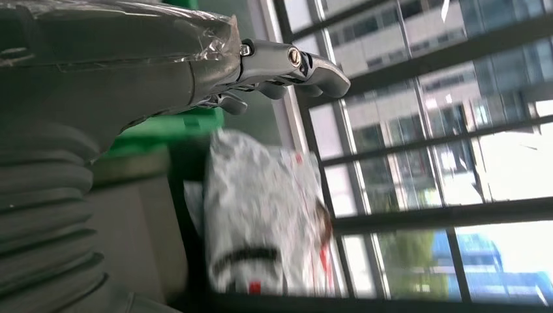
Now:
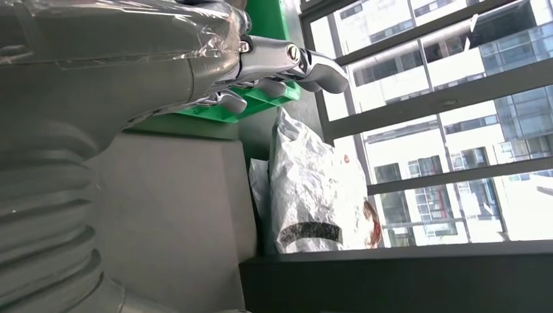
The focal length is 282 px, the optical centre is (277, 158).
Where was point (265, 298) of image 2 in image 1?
out of view
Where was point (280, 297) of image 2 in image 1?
out of view
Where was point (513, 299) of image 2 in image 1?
out of view
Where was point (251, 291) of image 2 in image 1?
out of view
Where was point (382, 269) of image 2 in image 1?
out of view
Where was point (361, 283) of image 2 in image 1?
out of view
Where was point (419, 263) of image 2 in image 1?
out of view
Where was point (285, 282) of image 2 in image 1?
out of view
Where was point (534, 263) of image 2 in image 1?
out of view
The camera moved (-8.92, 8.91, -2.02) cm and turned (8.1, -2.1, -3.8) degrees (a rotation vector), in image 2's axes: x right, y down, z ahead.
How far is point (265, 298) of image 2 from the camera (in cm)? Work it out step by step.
Match in image 1: out of view, so can't triangulate
Depth ~ 31.4 cm
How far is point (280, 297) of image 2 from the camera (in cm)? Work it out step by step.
Match in image 1: out of view, so can't triangulate
Depth ~ 30.4 cm
